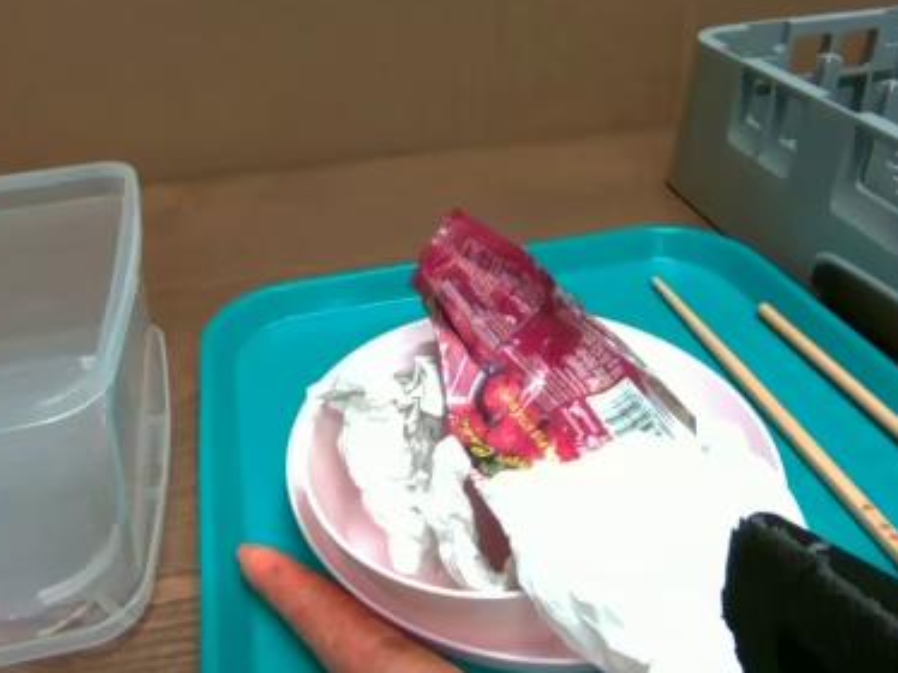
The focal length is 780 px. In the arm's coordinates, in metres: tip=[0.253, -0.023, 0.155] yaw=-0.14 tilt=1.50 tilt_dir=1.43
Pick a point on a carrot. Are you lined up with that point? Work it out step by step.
Carrot: at (332, 628)
Spot straight below the gripper: below the picture
Offset right in the picture ≈ -0.015 m
Offset up in the picture ≈ 0.088 m
Picture right, in the arm's axes = (cos(yaw), sin(yaw)) = (cos(-0.14), sin(-0.14)) = (0.990, -0.140)
Picture up, in the arm's axes = (-sin(yaw), cos(yaw)) = (0.140, 0.990)
Move = offset right × picture right + offset up × picture up = -0.015 × (0.990, -0.140) + 0.088 × (0.140, 0.990) = (-0.003, 0.089) m
Target = tip + move = (0.253, -0.023) + (-0.003, 0.089) = (0.250, 0.066) m
Distance to move = √((-0.003)² + 0.089²) = 0.089 m
Lined up (within 0.02 m)? 0.089 ≥ 0.02, so no
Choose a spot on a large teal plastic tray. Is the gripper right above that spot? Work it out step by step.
Large teal plastic tray: at (289, 328)
Spot straight below the gripper: below the picture
Offset right in the picture ≈ -0.046 m
Offset up in the picture ≈ 0.285 m
Picture right, in the arm's axes = (cos(yaw), sin(yaw)) = (cos(-0.14), sin(-0.14)) = (0.990, -0.140)
Picture up, in the arm's axes = (-sin(yaw), cos(yaw)) = (0.140, 0.990)
Move = offset right × picture right + offset up × picture up = -0.046 × (0.990, -0.140) + 0.285 × (0.140, 0.990) = (-0.006, 0.289) m
Target = tip + move = (0.253, -0.023) + (-0.006, 0.289) = (0.247, 0.266) m
Distance to move = √((-0.006)² + 0.289²) = 0.289 m
Lined up (within 0.02 m)? 0.289 ≥ 0.02, so no
